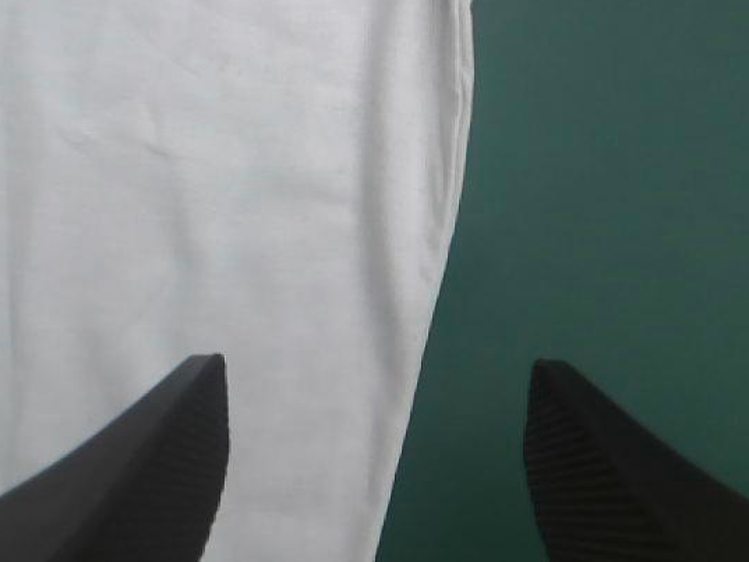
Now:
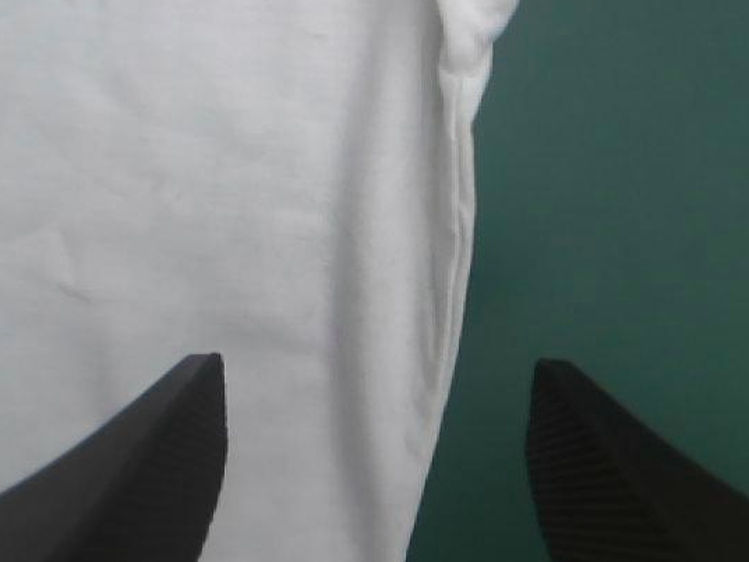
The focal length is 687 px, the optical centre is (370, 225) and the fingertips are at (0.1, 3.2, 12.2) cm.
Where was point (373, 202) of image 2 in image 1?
[393, 73]
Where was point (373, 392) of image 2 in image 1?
[393, 230]
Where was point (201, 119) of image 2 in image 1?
[257, 12]
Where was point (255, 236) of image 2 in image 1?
[299, 106]
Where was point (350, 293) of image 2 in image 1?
[375, 149]
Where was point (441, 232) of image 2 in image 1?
[447, 98]
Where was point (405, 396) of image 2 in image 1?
[419, 233]
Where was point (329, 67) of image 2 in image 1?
out of view
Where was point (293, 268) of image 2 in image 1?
[329, 132]
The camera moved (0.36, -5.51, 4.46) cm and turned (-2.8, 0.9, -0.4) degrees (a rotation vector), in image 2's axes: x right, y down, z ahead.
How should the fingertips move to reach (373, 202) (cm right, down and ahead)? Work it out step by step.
Match in image 1: (393, 73)
Lens distortion: small
Without the rotation = (393, 73) rotated by (2.8, -0.9, 0.4) degrees = (384, 38)
Disparity in y = 38 - 202 = -164 px
Pixels from centre = 38 - 225 = -187 px
Depth = (focal length * move down - pixels from centre * move ahead) / disparity = (687 * (-5.51) - (-187) * 4.46) / (-164) = (-3785.37 - (-834.02)) / (-164) = -2951.35 / (-164) = 18.0 cm
Right of the camera = (x - centre x) * depth / focal length = (373 - 370) * 18.0 / 687 = 0.1 cm
Down from the camera = (y - centre y) * depth / focal length = (202 - 225) * 18.0 / 687 = -0.6 cm
From the fingertips = (right, down, depth) - fingertips = (0.1, -0.6, 18.0) - (0.1, 3.2, 12.2) = (0.0, -3.8, 5.8) cm
Would the fingertips close on that exact spot? no
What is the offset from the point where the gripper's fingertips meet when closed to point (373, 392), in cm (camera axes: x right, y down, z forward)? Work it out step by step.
Match in image 1: (393, 230)
Lens distortion: small
Without the rotation = (393, 230) rotated by (2.8, -0.9, 0.4) degrees = (382, 197)
Disparity in y = 197 - 392 = -195 px
Pixels from centre = 197 - 225 = -28 px
Depth = (focal length * move down - pixels from centre * move ahead) / disparity = (687 * (-5.51) - (-28) * 4.46) / (-195) = (-3785.37 - (-124.88)) / (-195) = -3660.49 / (-195) = 18.8 cm
Right of the camera = (x - centre x) * depth / focal length = (373 - 370) * 18.8 / 687 = 0.1 cm
Down from the camera = (y - centre y) * depth / focal length = (392 - 225) * 18.8 / 687 = 4.6 cm
From the fingertips = (right, down, depth) - fingertips = (0.1, 4.6, 18.8) - (0.1, 3.2, 12.2) = (0.0, 1.4, 6.6) cm
Would the fingertips close on that exact spot? no
